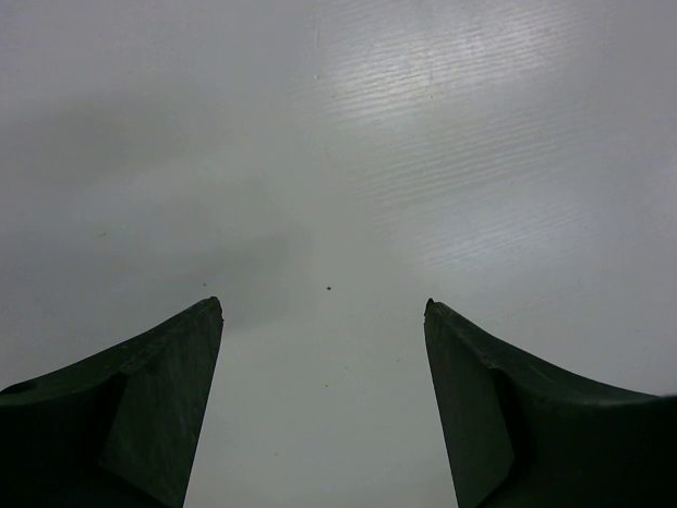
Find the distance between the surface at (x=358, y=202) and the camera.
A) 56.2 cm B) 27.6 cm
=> B
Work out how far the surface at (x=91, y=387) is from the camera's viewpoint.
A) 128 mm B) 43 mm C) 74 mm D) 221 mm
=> C
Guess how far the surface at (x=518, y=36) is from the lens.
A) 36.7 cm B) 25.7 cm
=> B
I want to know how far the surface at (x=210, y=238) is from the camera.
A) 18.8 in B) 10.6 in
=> B
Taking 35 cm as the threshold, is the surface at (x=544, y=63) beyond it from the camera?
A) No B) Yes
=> A
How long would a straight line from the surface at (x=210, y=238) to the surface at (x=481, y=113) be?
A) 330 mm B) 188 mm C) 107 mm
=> B
